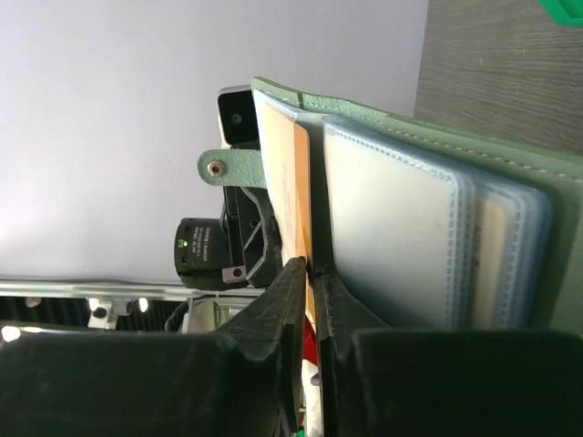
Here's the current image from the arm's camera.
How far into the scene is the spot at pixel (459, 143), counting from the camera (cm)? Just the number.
7.9
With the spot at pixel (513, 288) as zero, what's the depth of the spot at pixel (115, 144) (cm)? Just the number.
62.5
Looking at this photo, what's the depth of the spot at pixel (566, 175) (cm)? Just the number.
6.0
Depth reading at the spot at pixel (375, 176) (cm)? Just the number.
9.3
